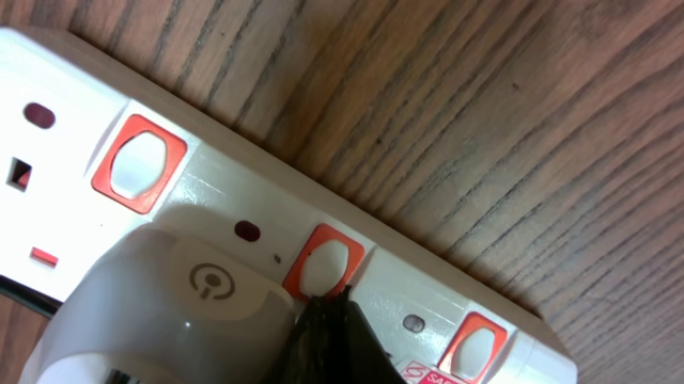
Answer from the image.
Question: From where this photo was taken, how far away is the surface at (388, 132)? Roughly is fine.
Answer: approx. 4 inches

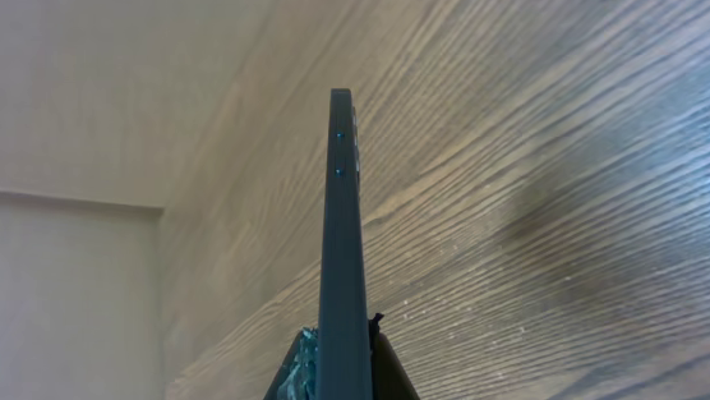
Question: From where this photo was taken, how far away is the surface at (511, 176)? Roughly is fine.
Answer: approx. 10 inches

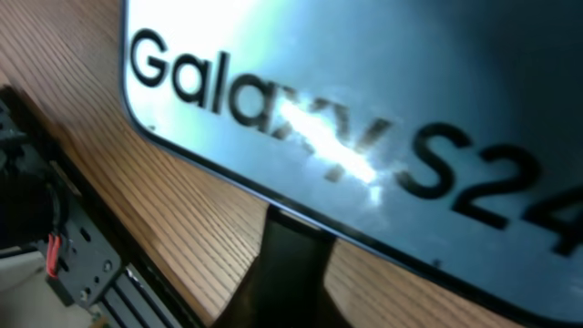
Question: From where this photo was taken, how far away is the surface at (32, 78)? Roughly is fine.
Answer: approx. 12 inches

